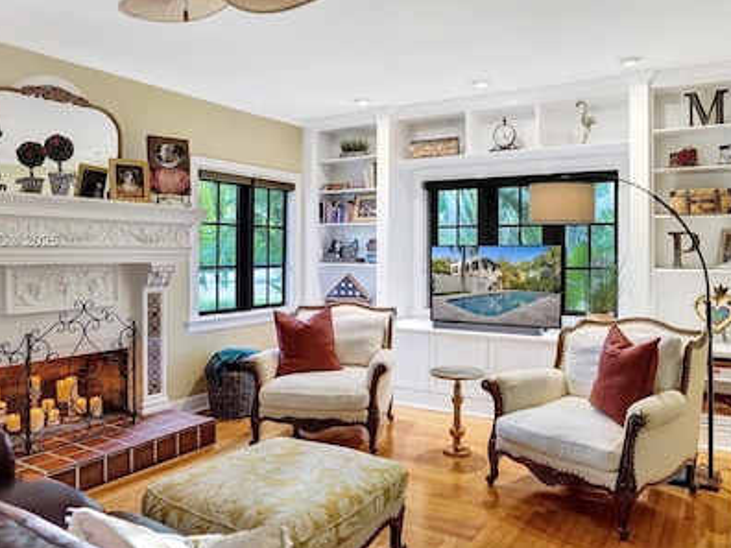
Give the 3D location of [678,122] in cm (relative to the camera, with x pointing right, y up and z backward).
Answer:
(232, 112, -405)

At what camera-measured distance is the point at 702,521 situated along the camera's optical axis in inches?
107

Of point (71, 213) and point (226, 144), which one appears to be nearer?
point (71, 213)

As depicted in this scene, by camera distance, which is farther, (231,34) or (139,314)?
(139,314)

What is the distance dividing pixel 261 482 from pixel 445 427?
2291 millimetres

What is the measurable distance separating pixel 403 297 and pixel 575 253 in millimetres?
1588

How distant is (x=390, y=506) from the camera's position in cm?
233

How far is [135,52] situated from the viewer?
12.3 feet

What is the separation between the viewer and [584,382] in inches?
131

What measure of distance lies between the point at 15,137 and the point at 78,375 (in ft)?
5.16

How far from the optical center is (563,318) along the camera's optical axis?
463cm

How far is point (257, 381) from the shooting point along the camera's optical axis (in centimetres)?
390

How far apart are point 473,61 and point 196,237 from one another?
252 cm

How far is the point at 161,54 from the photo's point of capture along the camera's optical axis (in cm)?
378

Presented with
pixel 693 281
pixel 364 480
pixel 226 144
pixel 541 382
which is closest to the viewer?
pixel 364 480

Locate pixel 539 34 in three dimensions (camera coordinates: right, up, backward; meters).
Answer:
(1.02, 1.40, -3.22)

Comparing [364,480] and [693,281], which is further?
[693,281]

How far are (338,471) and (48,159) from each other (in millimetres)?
2742

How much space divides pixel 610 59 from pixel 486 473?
276cm

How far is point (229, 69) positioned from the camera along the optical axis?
13.3ft

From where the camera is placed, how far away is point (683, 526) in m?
2.68

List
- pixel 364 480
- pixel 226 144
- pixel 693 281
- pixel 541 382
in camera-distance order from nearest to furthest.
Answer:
pixel 364 480
pixel 541 382
pixel 693 281
pixel 226 144

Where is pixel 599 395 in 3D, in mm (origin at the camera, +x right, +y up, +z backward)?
(1253, -648, -3036)
